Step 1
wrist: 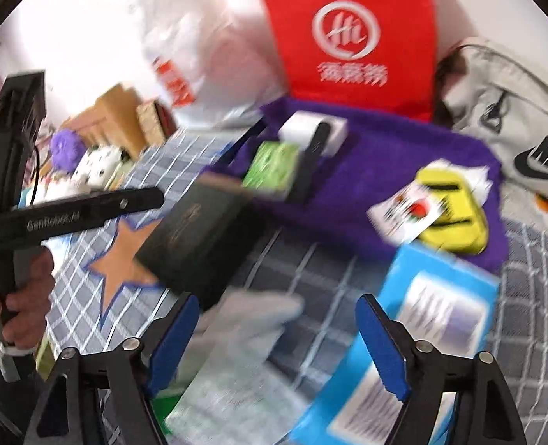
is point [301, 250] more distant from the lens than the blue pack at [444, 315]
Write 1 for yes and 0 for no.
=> 1
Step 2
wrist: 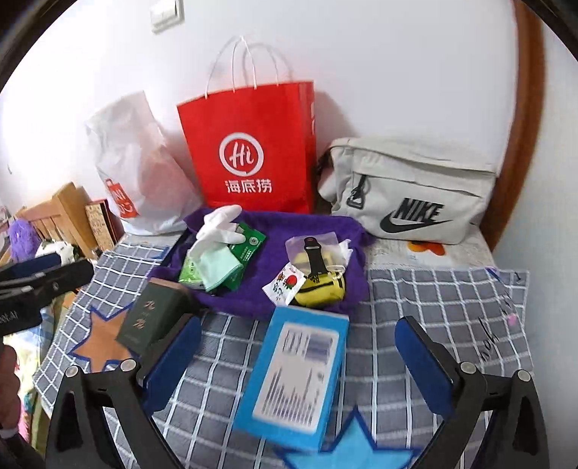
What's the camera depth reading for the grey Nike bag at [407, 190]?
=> ~13.9 in
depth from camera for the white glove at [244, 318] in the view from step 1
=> ~6.9 in
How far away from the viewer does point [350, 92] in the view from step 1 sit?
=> ~11.7 in
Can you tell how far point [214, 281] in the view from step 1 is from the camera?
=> ~8.4 in
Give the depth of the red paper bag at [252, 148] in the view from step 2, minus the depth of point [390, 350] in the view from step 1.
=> 12.2 in
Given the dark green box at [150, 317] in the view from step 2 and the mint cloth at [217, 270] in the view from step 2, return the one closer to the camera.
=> the dark green box
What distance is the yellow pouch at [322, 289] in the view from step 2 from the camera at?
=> ~12.1 in
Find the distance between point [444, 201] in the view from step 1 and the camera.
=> ~7.6 in
